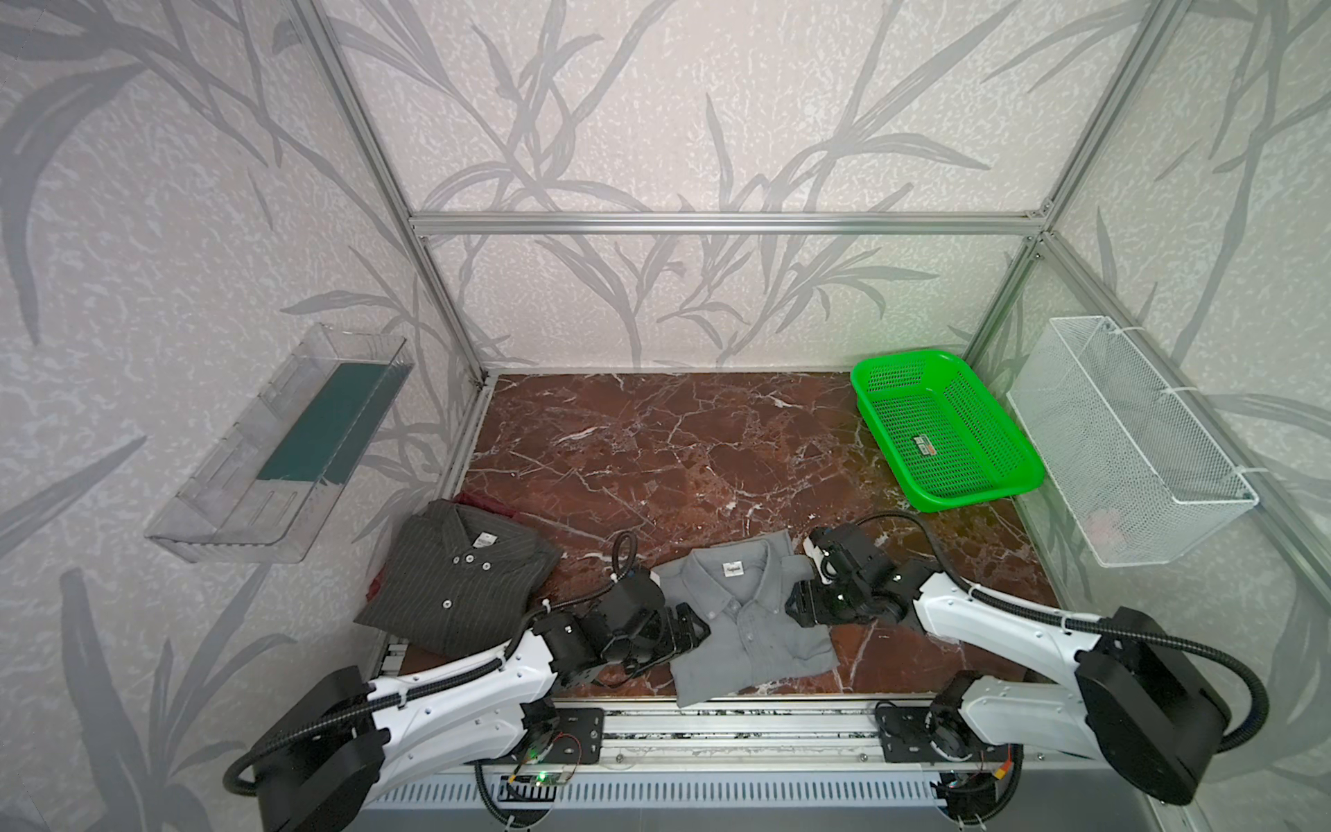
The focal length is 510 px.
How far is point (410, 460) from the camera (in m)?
1.016
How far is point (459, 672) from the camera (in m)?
0.507
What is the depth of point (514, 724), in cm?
62.0
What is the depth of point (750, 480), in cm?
106.0
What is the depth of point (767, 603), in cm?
84.8
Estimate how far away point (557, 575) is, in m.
0.920
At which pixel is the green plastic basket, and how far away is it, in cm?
(941, 438), 111.5 cm
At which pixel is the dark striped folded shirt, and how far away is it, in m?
(456, 561), 0.872 m
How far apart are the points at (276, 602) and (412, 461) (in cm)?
36.2
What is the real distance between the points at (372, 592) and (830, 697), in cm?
78.0
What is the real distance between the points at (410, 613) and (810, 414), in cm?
86.3
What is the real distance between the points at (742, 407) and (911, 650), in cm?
58.8
